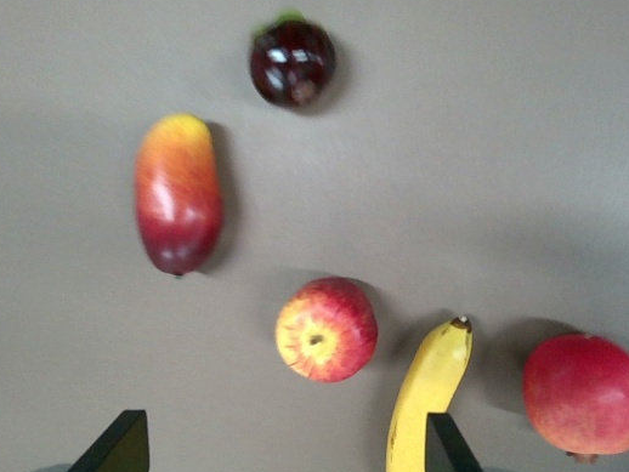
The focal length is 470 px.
camera depth of pixel (570, 197) (inches): 13.1
closer one (pixel (43, 362), pixel (472, 364)): pixel (472, 364)
real distance pixel (621, 40) to pixel (311, 87) (inches): 8.2
true distance pixel (472, 364) to pixel (43, 362) (inches): 15.8
pixel (570, 197) / pixel (164, 159) distance (inches): 11.5
depth to pixel (164, 159) (inches): 13.5
